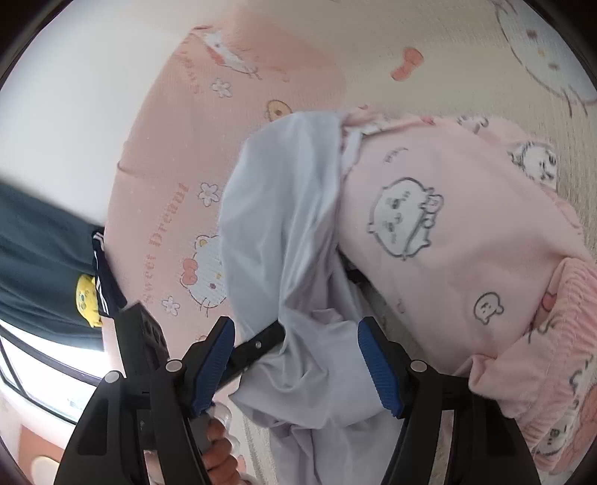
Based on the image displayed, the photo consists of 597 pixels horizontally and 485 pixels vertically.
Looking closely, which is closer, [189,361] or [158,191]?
[189,361]

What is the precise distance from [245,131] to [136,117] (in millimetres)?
314

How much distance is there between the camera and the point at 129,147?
0.418 metres

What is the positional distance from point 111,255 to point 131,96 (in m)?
0.445

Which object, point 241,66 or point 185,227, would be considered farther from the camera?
point 185,227

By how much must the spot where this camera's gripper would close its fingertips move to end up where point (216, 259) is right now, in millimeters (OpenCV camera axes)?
(-189, -30, 378)

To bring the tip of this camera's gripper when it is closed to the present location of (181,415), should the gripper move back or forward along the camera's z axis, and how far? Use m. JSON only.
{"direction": "back", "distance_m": 0.079}

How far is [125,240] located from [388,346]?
2.117ft

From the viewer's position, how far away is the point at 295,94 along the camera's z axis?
1.196ft

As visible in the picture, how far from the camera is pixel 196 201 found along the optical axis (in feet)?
1.597

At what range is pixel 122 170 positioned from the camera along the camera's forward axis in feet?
1.425

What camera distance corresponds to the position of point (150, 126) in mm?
409

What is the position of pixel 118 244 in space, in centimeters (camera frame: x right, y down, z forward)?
(-48.9, -3.3, 48.9)

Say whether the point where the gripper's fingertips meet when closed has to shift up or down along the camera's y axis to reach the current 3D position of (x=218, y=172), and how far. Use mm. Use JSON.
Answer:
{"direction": "up", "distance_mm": 222}

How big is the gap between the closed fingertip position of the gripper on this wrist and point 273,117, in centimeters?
42.5

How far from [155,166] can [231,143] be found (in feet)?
0.653

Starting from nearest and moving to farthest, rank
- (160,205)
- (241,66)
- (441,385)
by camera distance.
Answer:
(441,385)
(241,66)
(160,205)

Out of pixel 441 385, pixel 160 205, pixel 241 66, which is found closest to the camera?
pixel 441 385

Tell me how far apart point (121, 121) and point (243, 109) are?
0.364 meters

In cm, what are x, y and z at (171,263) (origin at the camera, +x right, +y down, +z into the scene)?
(-31.5, 1.8, 51.5)

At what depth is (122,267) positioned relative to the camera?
0.507 metres

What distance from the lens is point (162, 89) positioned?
37.8cm

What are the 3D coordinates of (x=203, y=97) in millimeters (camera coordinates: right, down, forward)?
(-215, -358, 398)

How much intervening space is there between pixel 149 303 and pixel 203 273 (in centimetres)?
21.1

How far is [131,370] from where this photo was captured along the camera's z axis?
0.099 meters

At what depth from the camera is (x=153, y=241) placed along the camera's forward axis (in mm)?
500
